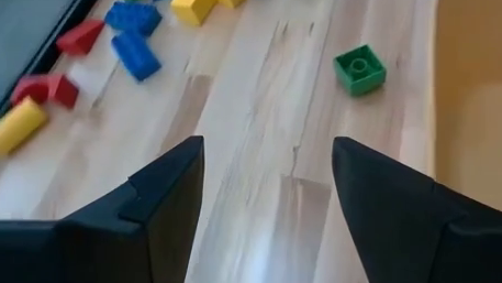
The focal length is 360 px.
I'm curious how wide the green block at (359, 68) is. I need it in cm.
Around 3.6 centimeters.
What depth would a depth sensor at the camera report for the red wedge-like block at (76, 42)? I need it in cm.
Around 42.0 centimeters.
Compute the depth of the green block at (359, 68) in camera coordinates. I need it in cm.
Around 30.0 centimeters.
